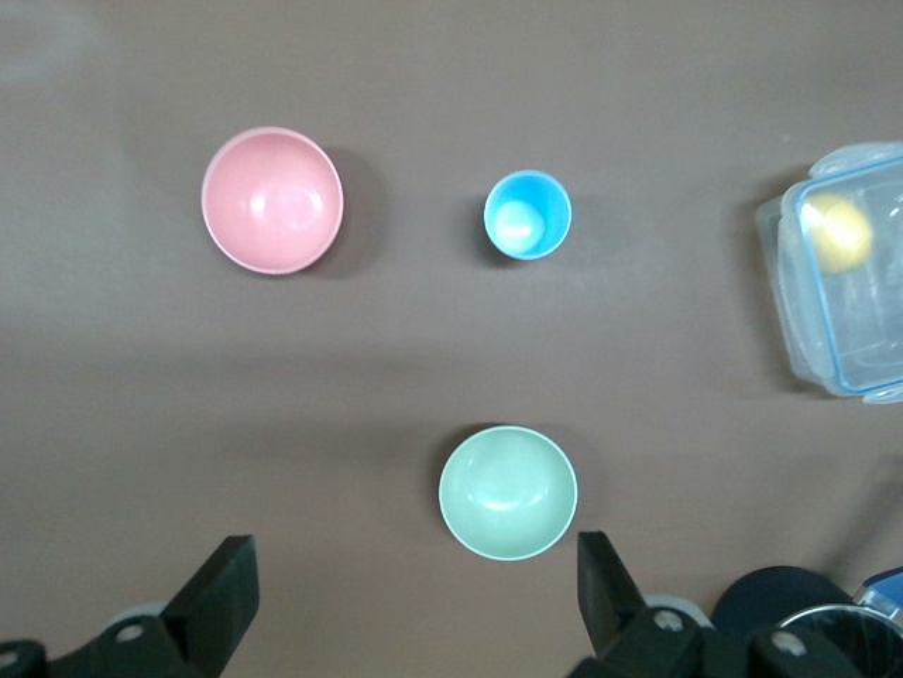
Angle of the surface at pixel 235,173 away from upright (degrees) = 43°
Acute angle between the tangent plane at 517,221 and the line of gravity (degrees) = 85°
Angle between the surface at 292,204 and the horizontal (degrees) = 2°
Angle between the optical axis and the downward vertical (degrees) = 5°
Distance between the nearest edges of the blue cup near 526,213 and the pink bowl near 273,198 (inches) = 5 in
